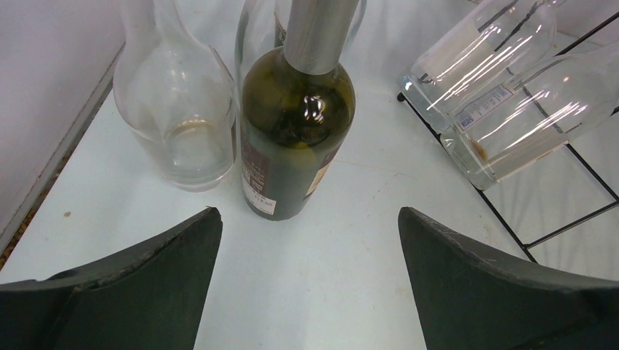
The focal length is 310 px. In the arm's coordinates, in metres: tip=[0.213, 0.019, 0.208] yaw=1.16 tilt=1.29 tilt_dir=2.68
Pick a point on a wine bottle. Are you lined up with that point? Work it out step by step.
Wine bottle: at (297, 105)
Where the gripper would land if lowered straight down: (276, 265)
Offset right in the image ≈ -0.006 m (measured in the arm's xy plane; from this camera angle, the point appears right of the landing spot)
Offset up in the image ≈ 0.061 m
Image right, in the arm's axes = (cos(yaw), sin(yaw)) = (cos(1.16), sin(1.16)) = (0.399, 0.917)
Image up, in the arm's axes = (-sin(yaw), cos(yaw)) = (-0.917, 0.399)
Move = offset right × image right + offset up × image up = -0.006 × (0.399, 0.917) + 0.061 × (-0.917, 0.399) = (-0.058, 0.019) m
Goal = tip + move = (0.213, 0.019) + (-0.058, 0.019) = (0.155, 0.038) m
Distance to move = √((-0.058)² + 0.019²) = 0.061 m
Lined up (within 0.02 m)? 0.061 ≥ 0.02, so no
